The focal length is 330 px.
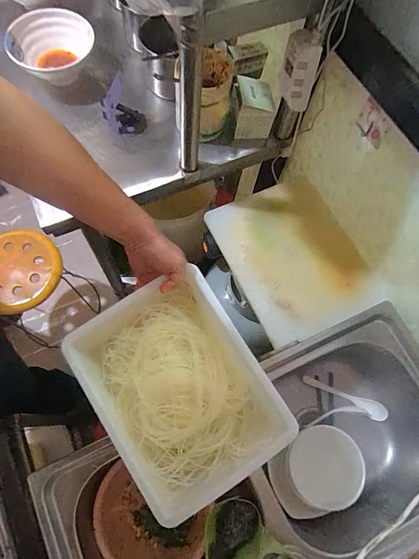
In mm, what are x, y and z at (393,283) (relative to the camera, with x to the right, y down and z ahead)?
(407, 14, 750)

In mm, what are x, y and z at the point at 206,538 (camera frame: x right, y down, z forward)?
(-5, 456, 540)

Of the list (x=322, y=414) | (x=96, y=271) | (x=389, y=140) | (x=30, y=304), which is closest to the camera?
(x=389, y=140)

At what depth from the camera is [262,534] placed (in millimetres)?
517

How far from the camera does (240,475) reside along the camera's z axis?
1.457 feet

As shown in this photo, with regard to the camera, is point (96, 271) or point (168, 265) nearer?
point (168, 265)

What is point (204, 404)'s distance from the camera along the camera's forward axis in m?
0.492

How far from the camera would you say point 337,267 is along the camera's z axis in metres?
0.817

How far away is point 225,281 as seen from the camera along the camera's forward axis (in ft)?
3.024

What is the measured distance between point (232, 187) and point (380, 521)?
33.65 inches

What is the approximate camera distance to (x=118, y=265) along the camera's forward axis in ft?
4.027

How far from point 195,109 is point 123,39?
24.30 inches

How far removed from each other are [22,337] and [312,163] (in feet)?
4.152

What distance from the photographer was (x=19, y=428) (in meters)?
0.722

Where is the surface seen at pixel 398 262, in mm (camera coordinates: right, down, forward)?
(402, -32, 726)

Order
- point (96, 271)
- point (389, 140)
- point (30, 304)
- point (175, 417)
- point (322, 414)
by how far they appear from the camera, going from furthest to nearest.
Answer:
point (96, 271), point (30, 304), point (322, 414), point (389, 140), point (175, 417)

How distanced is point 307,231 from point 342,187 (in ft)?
0.429

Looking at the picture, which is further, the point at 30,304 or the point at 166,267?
the point at 30,304

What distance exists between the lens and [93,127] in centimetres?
77.1

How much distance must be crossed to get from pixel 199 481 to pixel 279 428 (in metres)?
0.145

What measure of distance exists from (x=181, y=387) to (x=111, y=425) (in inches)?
4.55

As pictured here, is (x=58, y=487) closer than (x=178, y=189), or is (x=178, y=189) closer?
(x=58, y=487)

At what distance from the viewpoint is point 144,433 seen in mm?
467
